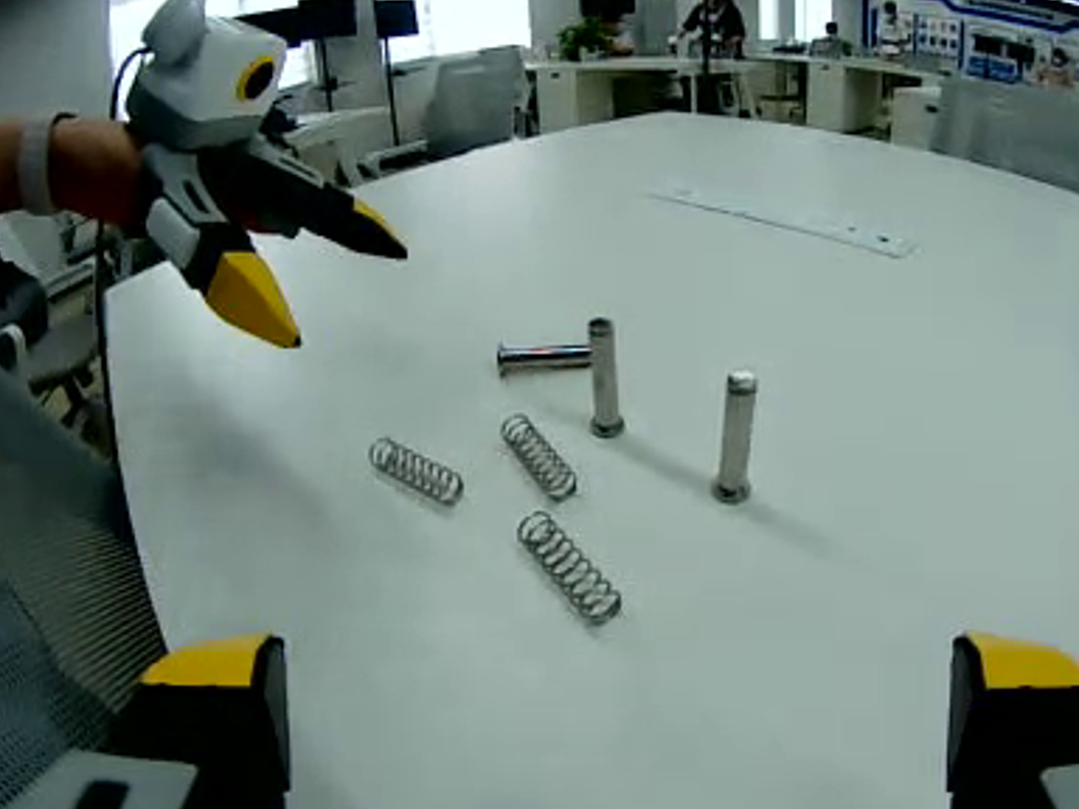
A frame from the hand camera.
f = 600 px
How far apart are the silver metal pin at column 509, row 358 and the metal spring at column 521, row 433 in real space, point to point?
Looks like 3 in.
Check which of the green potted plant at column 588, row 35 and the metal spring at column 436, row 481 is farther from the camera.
It would be the green potted plant.
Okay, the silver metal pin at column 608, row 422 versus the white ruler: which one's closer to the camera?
Going with the silver metal pin.
